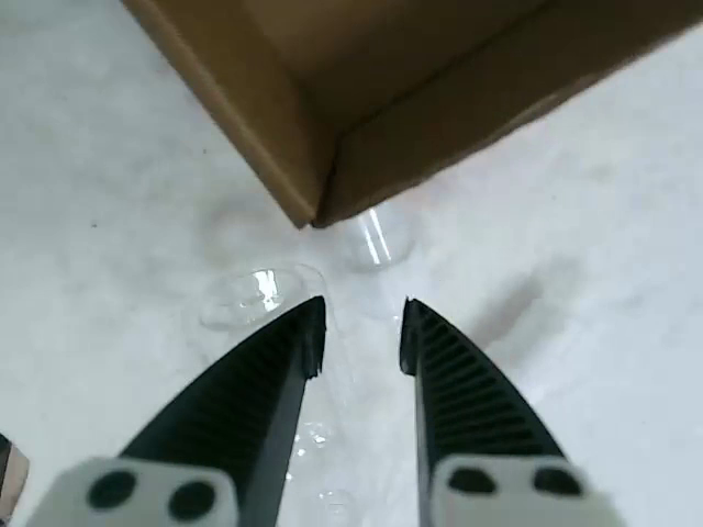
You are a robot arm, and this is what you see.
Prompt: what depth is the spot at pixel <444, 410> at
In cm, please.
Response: Roughly 9.6 cm from the viewpoint.

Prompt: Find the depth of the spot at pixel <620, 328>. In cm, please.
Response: I'd estimate 17.7 cm.

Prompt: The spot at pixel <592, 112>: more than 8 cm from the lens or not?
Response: yes

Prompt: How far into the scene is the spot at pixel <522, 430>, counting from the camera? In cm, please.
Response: Looks like 9.0 cm.

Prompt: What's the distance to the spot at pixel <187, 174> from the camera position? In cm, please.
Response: It's 15.0 cm away.

